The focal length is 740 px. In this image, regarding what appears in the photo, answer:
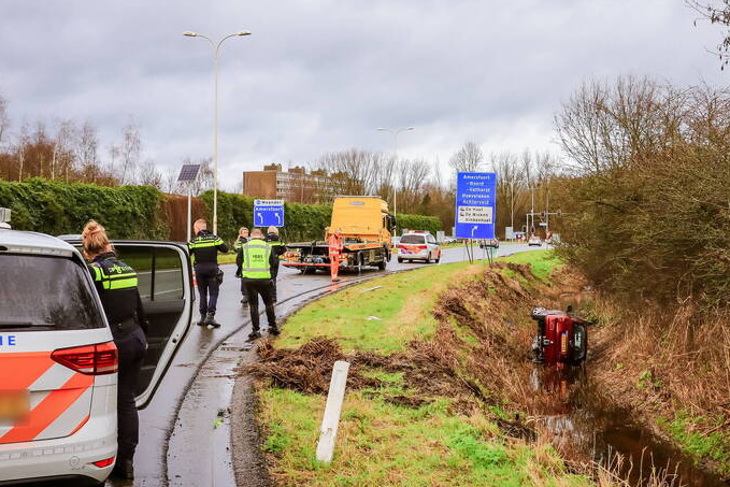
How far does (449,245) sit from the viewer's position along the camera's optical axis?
6942 cm

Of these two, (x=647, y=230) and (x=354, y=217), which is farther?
(x=354, y=217)

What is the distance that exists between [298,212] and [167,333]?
129 ft

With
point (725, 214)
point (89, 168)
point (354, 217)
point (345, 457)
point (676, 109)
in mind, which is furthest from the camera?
point (89, 168)

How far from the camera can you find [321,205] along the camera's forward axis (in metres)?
51.1

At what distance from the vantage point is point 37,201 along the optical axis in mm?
25608

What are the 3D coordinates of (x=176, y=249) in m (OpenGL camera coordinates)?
(-1.56, -0.05, -6.26)

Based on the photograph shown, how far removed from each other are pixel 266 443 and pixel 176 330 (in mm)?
1188

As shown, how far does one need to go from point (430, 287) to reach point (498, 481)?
43.5 ft

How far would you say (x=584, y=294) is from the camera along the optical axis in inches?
966

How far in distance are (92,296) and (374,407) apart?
3.63m

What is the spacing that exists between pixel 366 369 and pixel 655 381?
5310 millimetres

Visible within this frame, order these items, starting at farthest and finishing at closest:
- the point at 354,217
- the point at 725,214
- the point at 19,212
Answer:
1. the point at 354,217
2. the point at 19,212
3. the point at 725,214

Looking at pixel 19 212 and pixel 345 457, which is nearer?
pixel 345 457

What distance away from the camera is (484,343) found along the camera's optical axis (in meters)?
14.3

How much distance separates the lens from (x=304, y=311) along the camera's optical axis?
47.2 ft

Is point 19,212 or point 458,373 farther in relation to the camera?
point 19,212

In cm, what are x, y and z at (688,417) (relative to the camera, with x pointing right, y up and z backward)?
(445, -239, -999)

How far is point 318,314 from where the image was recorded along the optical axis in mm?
13771

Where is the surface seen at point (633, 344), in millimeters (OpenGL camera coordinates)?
(5018, -1886, -13556)

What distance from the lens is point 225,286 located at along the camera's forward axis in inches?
756

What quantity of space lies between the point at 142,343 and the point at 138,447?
1280 millimetres

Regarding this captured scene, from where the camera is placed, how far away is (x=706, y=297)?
11254mm
